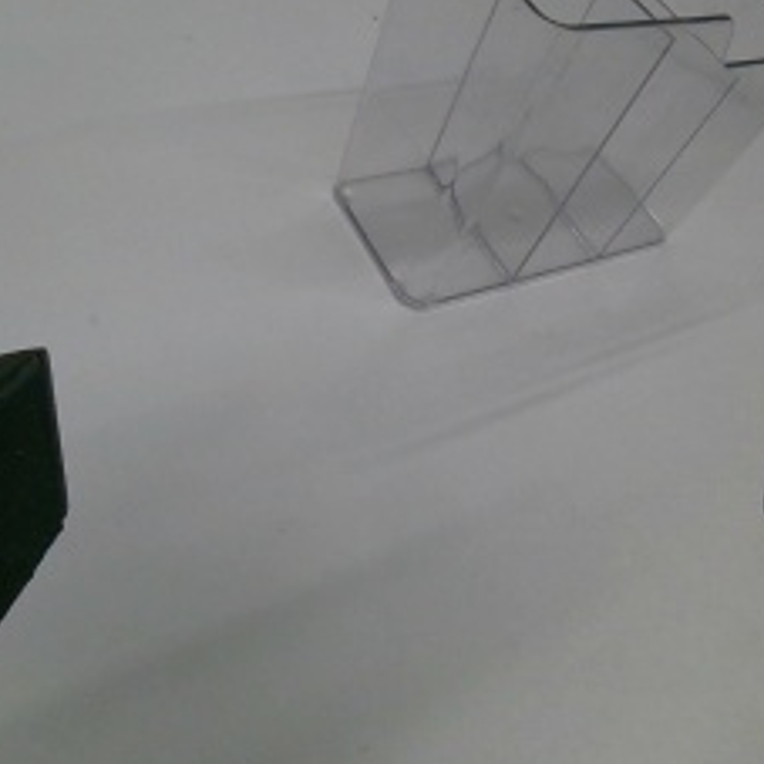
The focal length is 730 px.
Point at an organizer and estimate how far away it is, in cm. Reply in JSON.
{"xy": [577, 82], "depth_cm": 17.0}
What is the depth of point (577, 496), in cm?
21.1
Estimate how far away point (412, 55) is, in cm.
19.7
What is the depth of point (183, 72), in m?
0.267
